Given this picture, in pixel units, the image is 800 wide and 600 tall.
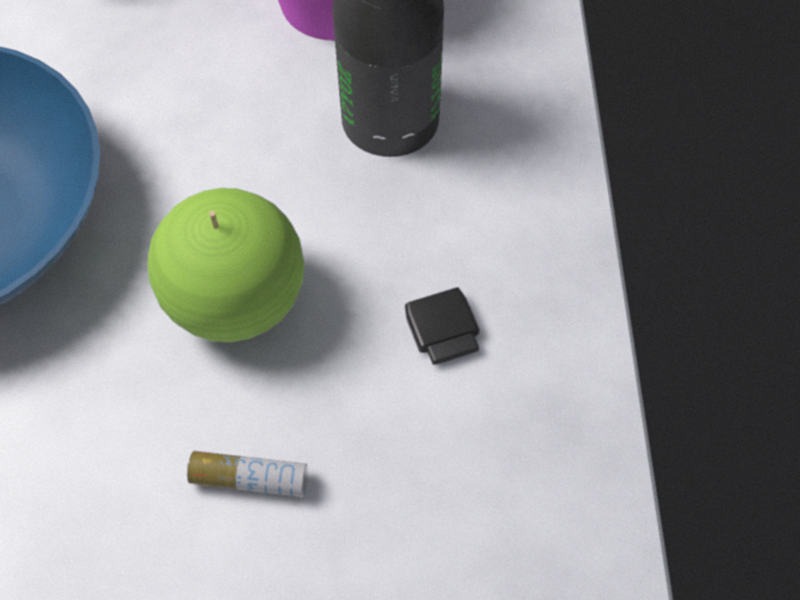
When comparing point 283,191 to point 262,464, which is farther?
point 283,191

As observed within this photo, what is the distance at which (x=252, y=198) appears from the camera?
1.550 ft

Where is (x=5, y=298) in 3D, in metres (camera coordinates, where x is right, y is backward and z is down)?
(-0.173, -0.473, -0.001)

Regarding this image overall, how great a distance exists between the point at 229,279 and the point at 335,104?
155mm

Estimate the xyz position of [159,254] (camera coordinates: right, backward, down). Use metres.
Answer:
(-0.103, -0.462, -0.019)

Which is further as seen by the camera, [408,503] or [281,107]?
[281,107]

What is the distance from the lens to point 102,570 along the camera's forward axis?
451 mm

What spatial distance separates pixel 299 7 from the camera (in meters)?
0.568

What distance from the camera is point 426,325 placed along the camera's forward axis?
49.7 cm

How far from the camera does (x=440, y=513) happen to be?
46.2cm

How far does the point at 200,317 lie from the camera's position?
1.511 feet

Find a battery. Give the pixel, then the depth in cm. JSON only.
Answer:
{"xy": [247, 473], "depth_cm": 45.7}

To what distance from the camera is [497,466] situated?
472 millimetres

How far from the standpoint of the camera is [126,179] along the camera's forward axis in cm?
54.7

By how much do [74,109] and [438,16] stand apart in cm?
18.2

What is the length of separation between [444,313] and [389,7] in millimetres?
139

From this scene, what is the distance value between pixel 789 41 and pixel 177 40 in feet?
4.248

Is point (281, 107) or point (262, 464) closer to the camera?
point (262, 464)
